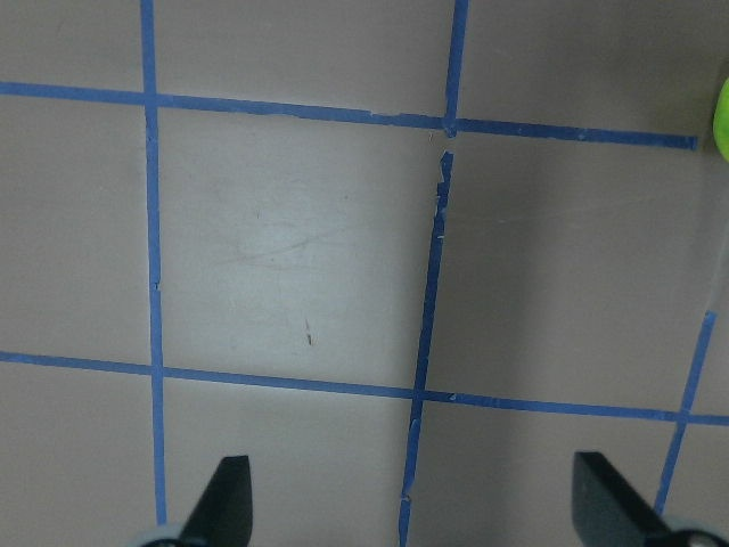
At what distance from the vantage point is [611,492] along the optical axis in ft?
0.398

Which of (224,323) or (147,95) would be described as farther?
(224,323)

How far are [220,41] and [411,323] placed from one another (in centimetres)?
27.3

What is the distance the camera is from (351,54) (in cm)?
40.3

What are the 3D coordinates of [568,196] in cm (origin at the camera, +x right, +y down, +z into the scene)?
(16.2, -6.4, 42.5)

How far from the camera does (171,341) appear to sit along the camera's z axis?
0.475 m

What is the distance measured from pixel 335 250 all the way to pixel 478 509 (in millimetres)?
289

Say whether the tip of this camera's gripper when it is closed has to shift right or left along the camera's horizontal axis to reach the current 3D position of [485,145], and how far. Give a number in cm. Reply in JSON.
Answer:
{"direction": "right", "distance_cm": 8.1}

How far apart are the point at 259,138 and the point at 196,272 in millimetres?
128

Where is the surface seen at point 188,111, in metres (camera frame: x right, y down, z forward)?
(-0.142, -0.131, 0.420)

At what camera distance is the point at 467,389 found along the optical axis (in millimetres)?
476

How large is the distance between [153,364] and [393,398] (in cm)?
22.1

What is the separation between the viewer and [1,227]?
0.452 meters

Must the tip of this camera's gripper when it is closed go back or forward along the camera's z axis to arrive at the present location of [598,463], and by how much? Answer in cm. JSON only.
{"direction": "back", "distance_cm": 2.6}

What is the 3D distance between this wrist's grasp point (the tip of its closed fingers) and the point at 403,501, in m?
0.387

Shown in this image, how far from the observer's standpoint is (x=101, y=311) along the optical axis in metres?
0.470

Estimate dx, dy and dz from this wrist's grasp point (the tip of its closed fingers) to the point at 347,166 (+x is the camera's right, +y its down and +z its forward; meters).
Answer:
(-0.028, -0.145, 0.266)

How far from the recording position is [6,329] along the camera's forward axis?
478 mm

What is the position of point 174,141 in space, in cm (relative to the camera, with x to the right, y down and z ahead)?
(-15.6, -10.8, 42.7)

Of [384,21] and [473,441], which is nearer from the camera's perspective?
[384,21]

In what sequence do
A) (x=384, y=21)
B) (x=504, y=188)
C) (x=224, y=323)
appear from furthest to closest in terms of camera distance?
(x=224, y=323), (x=504, y=188), (x=384, y=21)

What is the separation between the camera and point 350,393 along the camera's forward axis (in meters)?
0.482

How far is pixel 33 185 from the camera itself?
441 millimetres

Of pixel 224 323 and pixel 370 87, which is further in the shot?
pixel 224 323

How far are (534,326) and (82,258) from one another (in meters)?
0.395

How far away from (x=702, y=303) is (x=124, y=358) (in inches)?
19.97

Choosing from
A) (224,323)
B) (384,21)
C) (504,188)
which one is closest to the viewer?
(384,21)
